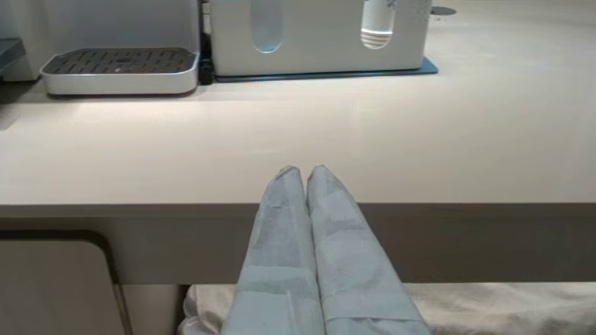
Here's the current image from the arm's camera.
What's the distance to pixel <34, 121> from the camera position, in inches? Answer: About 22.0 in
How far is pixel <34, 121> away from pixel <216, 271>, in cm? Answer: About 27.6 cm
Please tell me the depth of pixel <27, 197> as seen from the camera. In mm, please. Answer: About 433 mm
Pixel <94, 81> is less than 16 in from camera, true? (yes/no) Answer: No
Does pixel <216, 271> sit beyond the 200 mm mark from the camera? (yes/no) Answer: Yes
